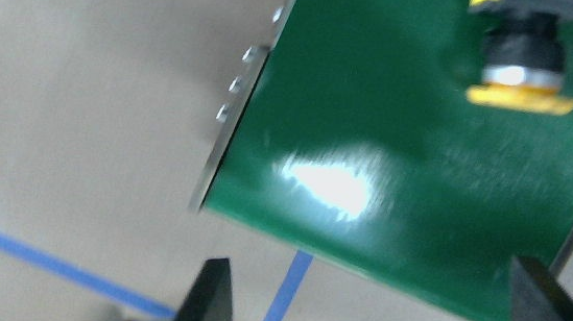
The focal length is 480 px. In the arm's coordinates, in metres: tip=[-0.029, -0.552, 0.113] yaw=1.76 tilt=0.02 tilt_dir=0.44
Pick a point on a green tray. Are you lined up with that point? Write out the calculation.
Green tray: pixel (361, 158)
Spot straight below the gripper: (363, 211)
Error right in the picture ≈ -0.001 m
Error up in the picture ≈ 0.024 m
Picture right, in the arm's axes = (cos(yaw), sin(yaw)) = (cos(1.76), sin(1.76)) = (-0.188, 0.982)
Picture up, in the arm's axes = (-sin(yaw), cos(yaw)) = (-0.982, -0.188)
Move = error right · picture right + error up · picture up = -0.001 · (-0.188, 0.982) + 0.024 · (-0.982, -0.188) = (-0.023, -0.005) m
New position = tip + move = (-0.029, -0.552) + (-0.023, -0.005) = (-0.052, -0.557) m
Distance to move = √((-0.023)² + (-0.005)²) = 0.024 m
Lined up (within 0.02 m)? 0.024 ≥ 0.02, so no
